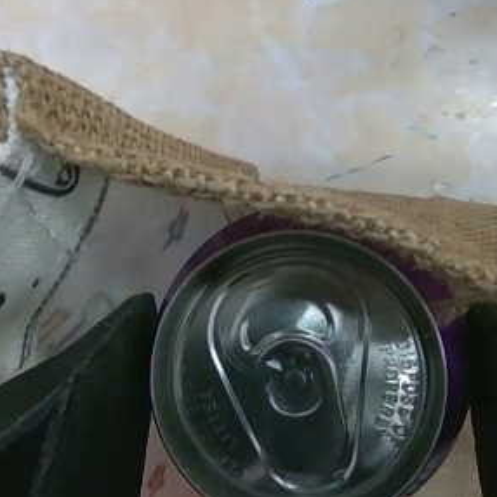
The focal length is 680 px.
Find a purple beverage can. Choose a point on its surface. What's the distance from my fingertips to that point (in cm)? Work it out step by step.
Where the fingertips would meet: at (315, 318), depth ≈ 14.9 cm
Purple beverage can: at (311, 372), depth ≈ 11.9 cm
Ahead = object depth − fingertip depth = 11.9 − 14.9 = -3.0 cm
Right of the fingertips ≈ -0.1 cm
Down from the fingertips ≈ 0.6 cm
Total distance = √(ahead² + right² + down²) = √((-3.0)² + (-0.1)² + 0.6²) = 3.1 cm
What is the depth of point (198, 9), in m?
0.249
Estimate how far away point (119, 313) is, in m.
0.124
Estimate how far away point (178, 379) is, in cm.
12.3
